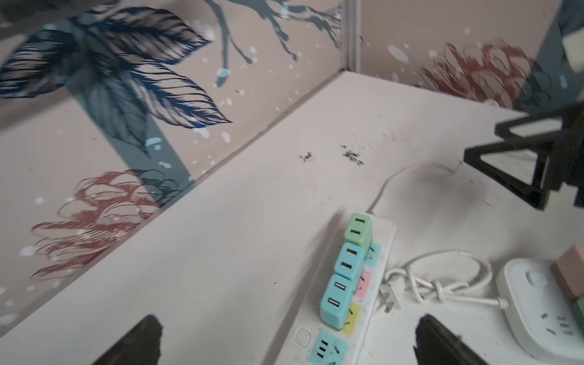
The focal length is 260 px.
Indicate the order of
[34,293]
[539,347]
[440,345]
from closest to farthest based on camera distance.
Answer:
1. [440,345]
2. [539,347]
3. [34,293]

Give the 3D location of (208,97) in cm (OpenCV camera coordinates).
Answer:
(-17.6, -16.8, 54.1)

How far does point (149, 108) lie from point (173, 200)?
0.619 ft

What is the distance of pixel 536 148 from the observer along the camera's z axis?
0.743 ft

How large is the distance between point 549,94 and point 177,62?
73.4 centimetres

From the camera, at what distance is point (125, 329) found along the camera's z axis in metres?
0.37

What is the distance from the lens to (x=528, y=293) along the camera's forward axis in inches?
11.56

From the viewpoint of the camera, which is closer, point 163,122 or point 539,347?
point 539,347

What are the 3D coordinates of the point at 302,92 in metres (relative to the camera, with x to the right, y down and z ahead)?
(0.029, -0.237, 0.729)

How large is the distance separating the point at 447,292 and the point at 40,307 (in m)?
0.61

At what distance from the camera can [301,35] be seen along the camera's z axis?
651 millimetres

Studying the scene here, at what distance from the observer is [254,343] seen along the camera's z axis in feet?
1.09

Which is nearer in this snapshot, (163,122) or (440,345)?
(440,345)

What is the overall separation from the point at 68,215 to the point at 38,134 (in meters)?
0.14

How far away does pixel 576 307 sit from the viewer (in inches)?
10.66

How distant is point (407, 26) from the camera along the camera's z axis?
63.6 centimetres

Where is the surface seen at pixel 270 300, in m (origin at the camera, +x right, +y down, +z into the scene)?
(-0.030, 0.153, 0.364)

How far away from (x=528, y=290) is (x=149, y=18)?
0.63m

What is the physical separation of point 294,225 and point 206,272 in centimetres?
15.6

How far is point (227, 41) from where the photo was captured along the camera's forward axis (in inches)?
20.65

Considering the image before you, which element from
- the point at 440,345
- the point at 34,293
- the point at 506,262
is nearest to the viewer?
the point at 440,345

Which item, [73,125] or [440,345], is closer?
[440,345]

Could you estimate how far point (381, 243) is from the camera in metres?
0.36
